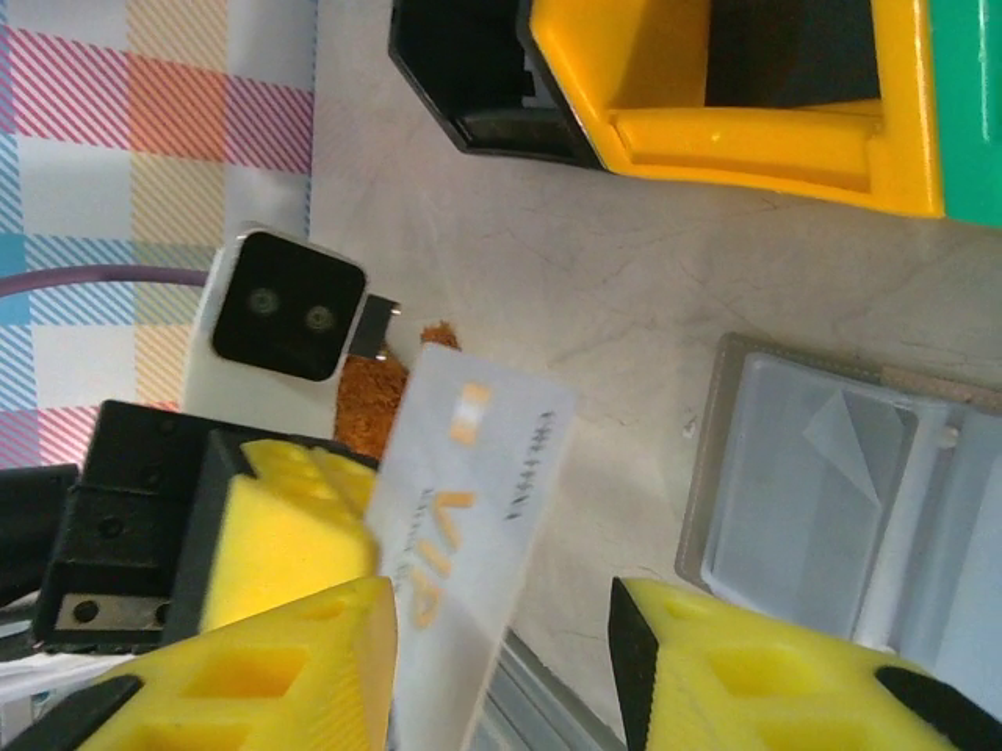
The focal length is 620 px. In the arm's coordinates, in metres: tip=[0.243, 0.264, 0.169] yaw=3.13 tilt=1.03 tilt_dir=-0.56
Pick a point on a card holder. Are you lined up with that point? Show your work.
Card holder: pixel (846, 470)
Where the gripper would land if it went straight down: (503, 609)
Offset right in the picture ≈ -0.020 m, after correcting for the viewing angle (in raw pixels, the point is right of the landing spot)
Offset up in the picture ≈ 0.006 m
Picture right, in the arm's axes = (cos(yaw), sin(yaw)) = (cos(3.13), sin(3.13)) = (-1.000, 0.012)
Picture up, in the arm's axes = (-sin(yaw), cos(yaw)) = (-0.012, -1.000)
Move = offset right * picture right + offset up * picture up = -0.020 * (-1.000, 0.012) + 0.006 * (-0.012, -1.000) = (0.020, -0.006) m
Goal = tip + move = (0.243, 0.264) + (0.020, -0.006) = (0.263, 0.258) m
Length of the move = sqrt(0.020^2 + (-0.006)^2) = 0.021 m
Lined up (within 0.02 m)? 0.021 >= 0.02, so no
